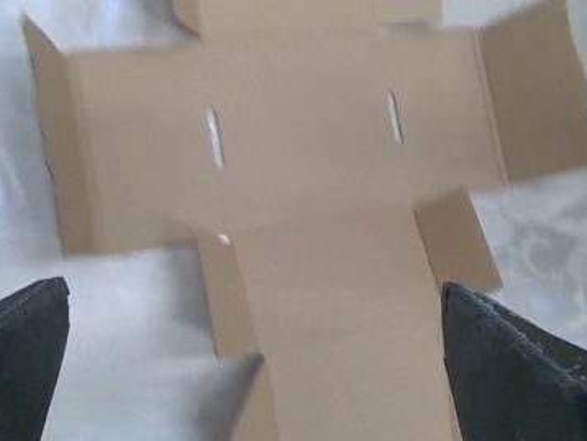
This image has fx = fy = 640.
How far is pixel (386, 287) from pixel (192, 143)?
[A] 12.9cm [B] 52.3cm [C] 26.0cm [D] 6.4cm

A

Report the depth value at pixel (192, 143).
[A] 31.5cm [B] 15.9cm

A

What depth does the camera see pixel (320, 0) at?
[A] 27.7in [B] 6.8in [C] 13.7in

C

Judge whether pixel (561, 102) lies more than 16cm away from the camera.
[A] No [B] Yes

B

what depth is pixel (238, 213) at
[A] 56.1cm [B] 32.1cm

B

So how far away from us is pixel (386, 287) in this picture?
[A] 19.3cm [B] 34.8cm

B

